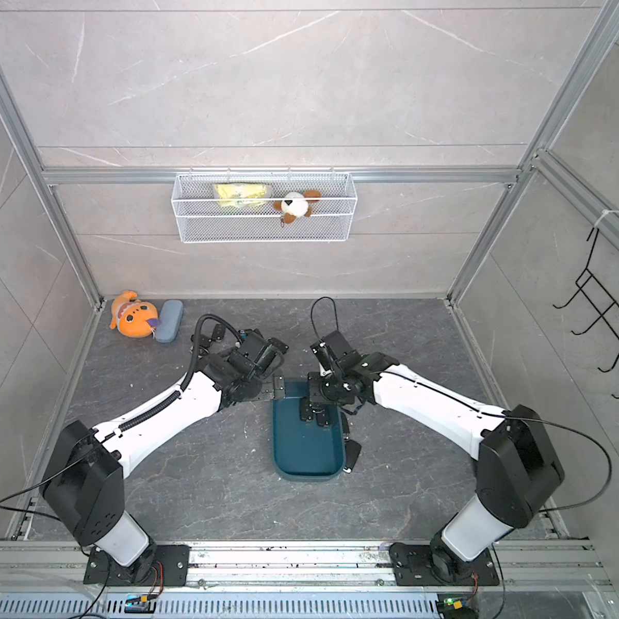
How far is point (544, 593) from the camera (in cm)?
72.2
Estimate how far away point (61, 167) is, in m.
0.94
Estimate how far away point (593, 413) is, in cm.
77.7
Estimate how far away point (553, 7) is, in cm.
70.4
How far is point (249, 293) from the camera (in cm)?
126.2
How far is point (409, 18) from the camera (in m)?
0.71
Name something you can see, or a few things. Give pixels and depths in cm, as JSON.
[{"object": "white wire basket", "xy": [289, 207], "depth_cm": 87.3}, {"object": "aluminium mounting rail", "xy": [527, 567], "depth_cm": 76.3}, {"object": "orange plush toy", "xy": [132, 316], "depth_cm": 107.0}, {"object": "brown white plush dog", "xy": [293, 206], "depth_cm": 87.2}]
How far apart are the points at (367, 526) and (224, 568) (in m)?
0.31
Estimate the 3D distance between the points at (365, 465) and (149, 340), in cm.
67.8
